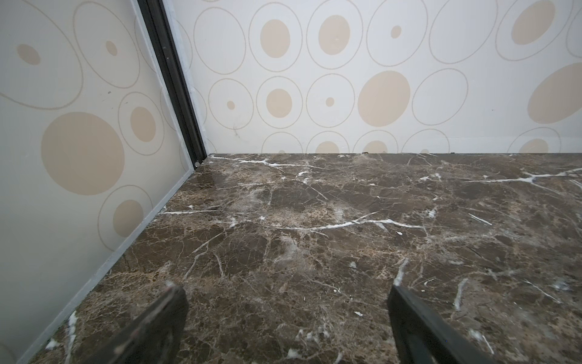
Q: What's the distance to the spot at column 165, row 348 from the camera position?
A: 0.079 meters
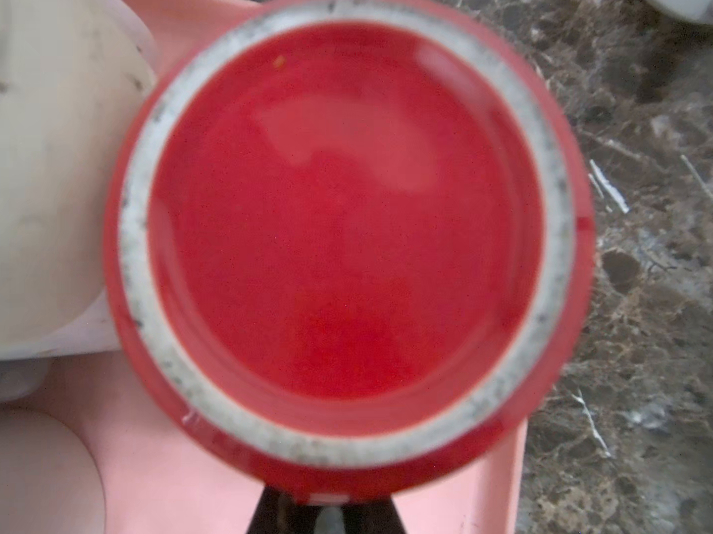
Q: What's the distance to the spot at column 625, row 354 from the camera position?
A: 0.149 meters
